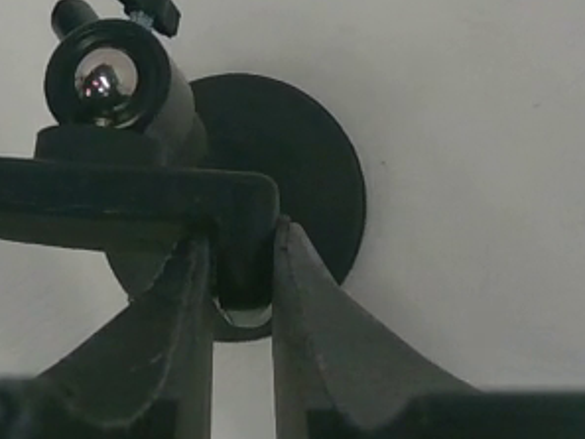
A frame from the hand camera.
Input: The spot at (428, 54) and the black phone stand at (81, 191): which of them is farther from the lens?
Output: The spot at (428, 54)
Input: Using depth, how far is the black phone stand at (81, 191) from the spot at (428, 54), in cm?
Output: About 22 centimeters
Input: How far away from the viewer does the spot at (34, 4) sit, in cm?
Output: About 36 centimeters
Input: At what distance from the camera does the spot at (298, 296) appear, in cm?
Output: About 11 centimeters
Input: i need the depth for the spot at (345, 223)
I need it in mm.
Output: About 312 millimeters
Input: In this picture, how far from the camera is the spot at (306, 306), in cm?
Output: About 10 centimeters
